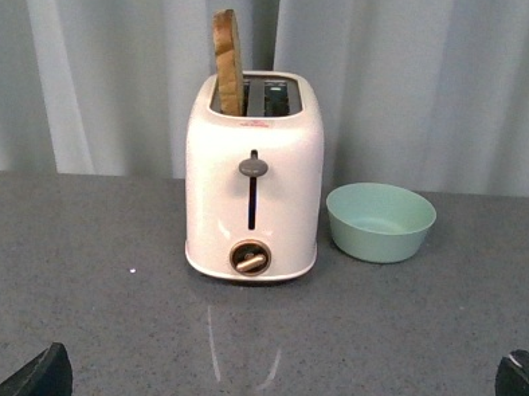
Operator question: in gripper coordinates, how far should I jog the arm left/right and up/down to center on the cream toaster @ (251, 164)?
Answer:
Right 8 mm / down 88 mm.
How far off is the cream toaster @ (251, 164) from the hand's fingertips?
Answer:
Approximately 352 mm.
